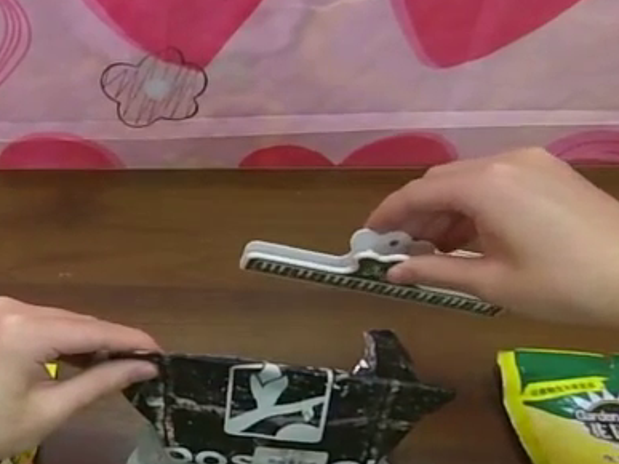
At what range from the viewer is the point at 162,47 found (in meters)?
0.57

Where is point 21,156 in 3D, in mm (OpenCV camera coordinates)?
(-262, -79, 656)

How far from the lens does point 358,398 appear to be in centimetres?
40.1

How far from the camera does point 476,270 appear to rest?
14.97 inches

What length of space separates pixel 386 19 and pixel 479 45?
3.13 inches

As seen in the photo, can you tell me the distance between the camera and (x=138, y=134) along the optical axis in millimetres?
645

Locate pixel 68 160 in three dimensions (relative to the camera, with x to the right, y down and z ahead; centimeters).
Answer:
(-21.9, -7.4, 66.4)

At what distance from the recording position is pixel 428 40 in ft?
2.04

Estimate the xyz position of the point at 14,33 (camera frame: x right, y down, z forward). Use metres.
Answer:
(-0.221, -0.169, 0.539)

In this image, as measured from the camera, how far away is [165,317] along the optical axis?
1.810ft

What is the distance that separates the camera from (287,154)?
71.4 cm

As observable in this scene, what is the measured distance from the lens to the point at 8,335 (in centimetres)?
32.1

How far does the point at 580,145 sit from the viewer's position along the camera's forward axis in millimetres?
722
